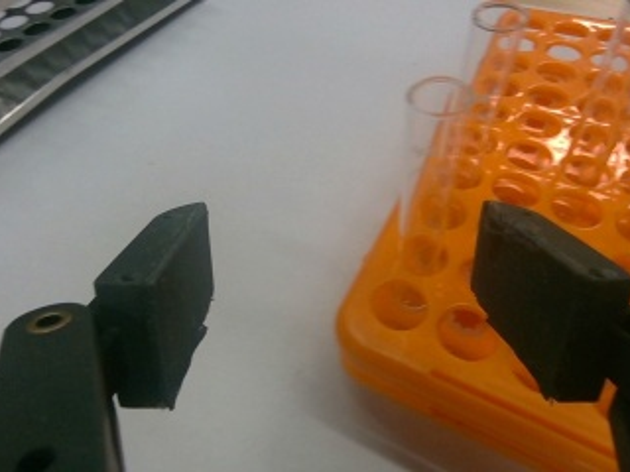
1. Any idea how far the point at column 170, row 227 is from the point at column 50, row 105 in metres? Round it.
0.29
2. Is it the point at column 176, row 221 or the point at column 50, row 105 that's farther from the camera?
point at column 50, row 105
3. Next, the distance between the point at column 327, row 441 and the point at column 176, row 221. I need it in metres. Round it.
0.11
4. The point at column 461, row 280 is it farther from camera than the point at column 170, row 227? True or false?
True.
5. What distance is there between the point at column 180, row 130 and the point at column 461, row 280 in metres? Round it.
0.21
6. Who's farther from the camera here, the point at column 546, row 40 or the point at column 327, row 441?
point at column 546, row 40
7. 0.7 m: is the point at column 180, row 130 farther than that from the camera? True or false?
False.
